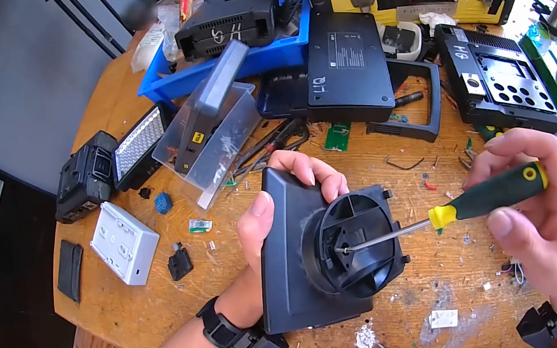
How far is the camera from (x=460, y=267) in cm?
23.5

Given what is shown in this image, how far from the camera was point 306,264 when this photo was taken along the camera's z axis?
20.6cm

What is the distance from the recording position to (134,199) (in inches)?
17.54

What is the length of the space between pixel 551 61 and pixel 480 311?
1.340 feet

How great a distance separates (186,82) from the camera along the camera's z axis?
0.412 meters

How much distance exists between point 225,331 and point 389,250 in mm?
186

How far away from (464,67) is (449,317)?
30.7 cm

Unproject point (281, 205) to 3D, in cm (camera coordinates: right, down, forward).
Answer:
(0.2, 2.5, 21.2)

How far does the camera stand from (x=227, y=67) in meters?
0.265

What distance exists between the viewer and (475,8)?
301 millimetres

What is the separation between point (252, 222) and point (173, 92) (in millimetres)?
338

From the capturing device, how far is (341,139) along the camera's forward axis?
0.337 metres

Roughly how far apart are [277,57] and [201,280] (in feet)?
1.040

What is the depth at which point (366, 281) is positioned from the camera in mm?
211

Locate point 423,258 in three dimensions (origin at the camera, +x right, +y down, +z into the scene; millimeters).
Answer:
(157, 93, 254)

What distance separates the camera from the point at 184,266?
355mm

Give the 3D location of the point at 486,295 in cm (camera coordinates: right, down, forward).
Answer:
(22.6, 13.5, 21.1)
